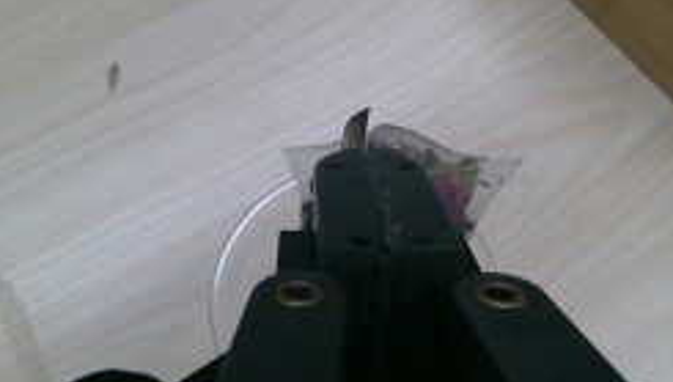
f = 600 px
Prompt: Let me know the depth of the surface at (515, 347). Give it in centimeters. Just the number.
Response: 6.6

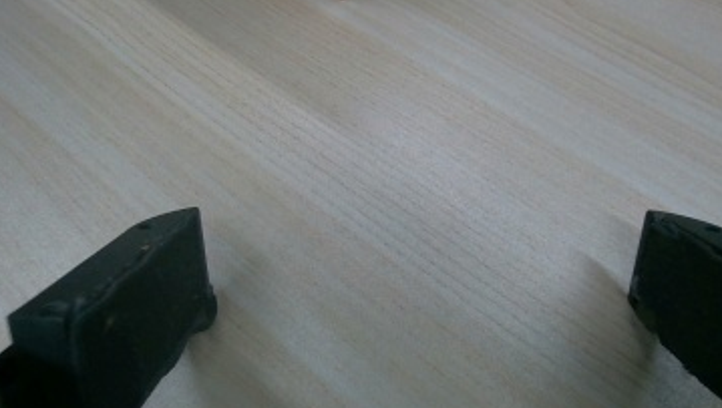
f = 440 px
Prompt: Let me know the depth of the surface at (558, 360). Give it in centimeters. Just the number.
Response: 9.2

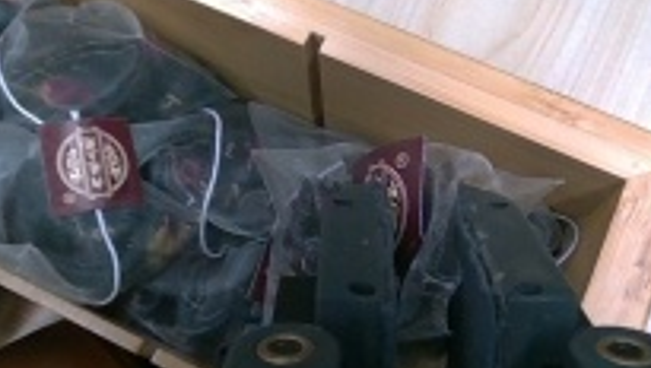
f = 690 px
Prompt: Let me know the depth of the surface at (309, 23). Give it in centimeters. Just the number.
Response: 14.6

